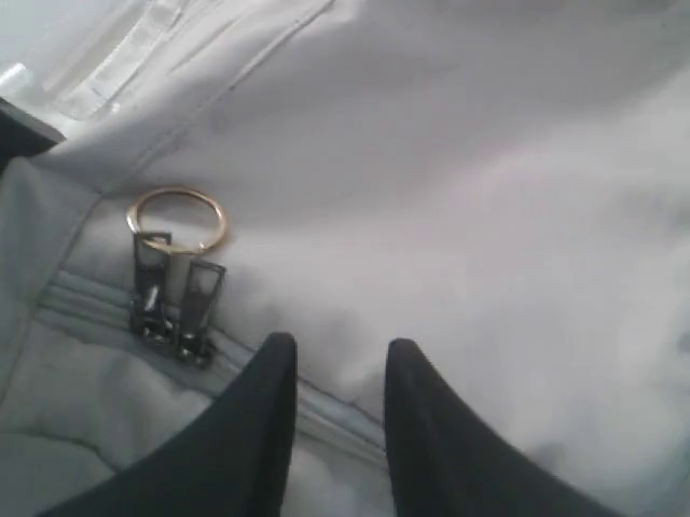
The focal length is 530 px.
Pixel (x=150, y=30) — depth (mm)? That's 366 mm.
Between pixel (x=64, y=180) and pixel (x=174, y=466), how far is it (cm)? I'd say 13.1 cm.
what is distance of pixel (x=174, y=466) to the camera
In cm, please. That's 6.8 cm.
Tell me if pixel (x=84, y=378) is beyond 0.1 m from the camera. yes
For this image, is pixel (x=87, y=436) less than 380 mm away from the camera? yes
